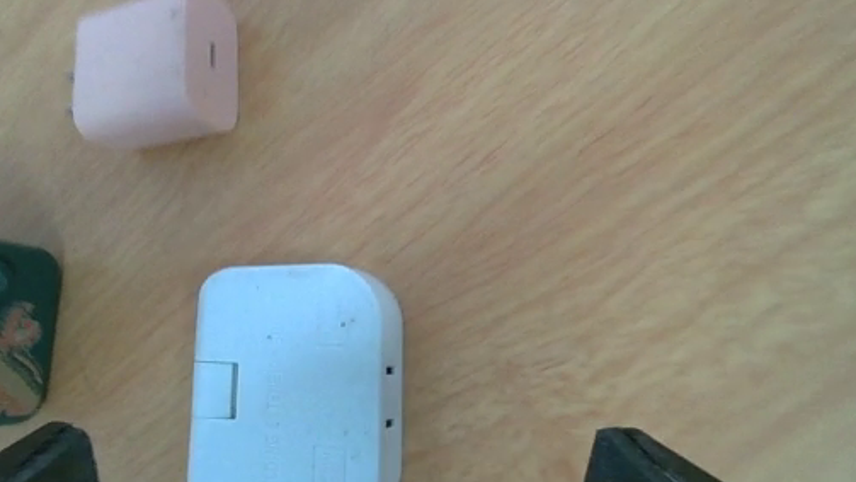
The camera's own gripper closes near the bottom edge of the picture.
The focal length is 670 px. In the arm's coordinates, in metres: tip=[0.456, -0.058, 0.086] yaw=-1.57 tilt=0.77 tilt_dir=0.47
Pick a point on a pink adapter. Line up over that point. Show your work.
Pink adapter: at (157, 57)
Spot straight below the gripper: (467, 429)
Offset right in the image ≈ -0.078 m
Offset up in the image ≈ 0.099 m
Image right, in the arm's axes = (cos(yaw), sin(yaw)) = (cos(-1.57), sin(-1.57)) = (0.001, -1.000)
Image up, in the arm's axes = (-sin(yaw), cos(yaw)) = (1.000, 0.001)
Move = offset right × image right + offset up × image up = -0.078 × (0.001, -1.000) + 0.099 × (1.000, 0.001) = (0.099, 0.078) m
New position = tip + move = (0.456, -0.058) + (0.099, 0.078) = (0.555, 0.020) m
Distance to move = √(0.099² + 0.078²) = 0.126 m
Lined up already (within 0.02 m)? 0.126 ≥ 0.02, so no
